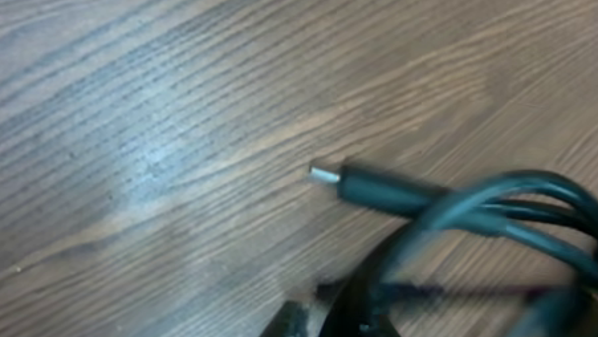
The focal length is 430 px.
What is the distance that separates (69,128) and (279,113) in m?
0.134

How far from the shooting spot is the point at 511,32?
0.426m

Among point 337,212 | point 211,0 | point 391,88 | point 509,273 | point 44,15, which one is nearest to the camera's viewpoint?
point 44,15

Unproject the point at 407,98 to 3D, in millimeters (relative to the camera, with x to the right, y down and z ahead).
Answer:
(95, -61, 370)

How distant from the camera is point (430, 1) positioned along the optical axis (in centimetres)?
38.5

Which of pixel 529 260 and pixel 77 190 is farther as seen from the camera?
pixel 529 260

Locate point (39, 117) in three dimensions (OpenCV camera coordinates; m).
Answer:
(-0.150, -0.030, 0.263)

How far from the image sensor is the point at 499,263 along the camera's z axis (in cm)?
40.3

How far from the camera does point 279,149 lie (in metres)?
0.320

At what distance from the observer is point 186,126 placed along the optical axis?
0.296m

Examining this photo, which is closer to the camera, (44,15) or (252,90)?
(44,15)

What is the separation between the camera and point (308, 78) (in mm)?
333

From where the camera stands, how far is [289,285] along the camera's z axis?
1.044 feet

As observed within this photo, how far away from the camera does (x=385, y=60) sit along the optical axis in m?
0.362

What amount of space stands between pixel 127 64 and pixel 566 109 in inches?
17.45

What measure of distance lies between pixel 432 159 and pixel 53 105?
0.288 meters

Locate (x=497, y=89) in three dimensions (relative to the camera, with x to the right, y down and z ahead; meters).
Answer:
(0.199, -0.079, 0.415)

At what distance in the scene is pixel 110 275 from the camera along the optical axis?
0.897 ft

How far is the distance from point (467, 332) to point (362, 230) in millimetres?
151

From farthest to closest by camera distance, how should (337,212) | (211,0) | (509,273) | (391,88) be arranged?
(509,273), (391,88), (337,212), (211,0)

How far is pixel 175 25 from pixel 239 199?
124mm

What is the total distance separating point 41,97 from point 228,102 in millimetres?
110

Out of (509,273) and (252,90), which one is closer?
(252,90)
